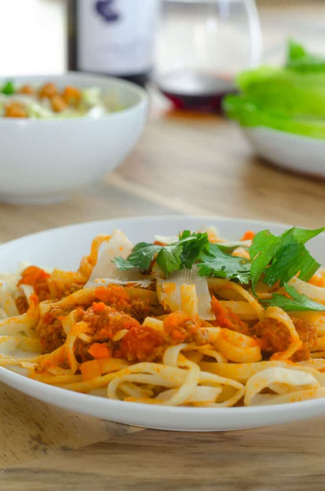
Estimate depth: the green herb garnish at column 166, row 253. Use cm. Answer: 57.1 cm.
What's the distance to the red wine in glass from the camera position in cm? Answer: 122.0 cm.
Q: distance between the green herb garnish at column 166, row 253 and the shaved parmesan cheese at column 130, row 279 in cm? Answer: 3.1 cm.
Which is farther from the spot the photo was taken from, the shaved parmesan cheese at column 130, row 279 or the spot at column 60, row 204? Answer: The spot at column 60, row 204.
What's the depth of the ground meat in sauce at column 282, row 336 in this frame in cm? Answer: 55.0 cm.
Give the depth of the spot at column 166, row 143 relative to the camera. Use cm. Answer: 109.0 cm.
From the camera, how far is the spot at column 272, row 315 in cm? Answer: 55.7 cm.
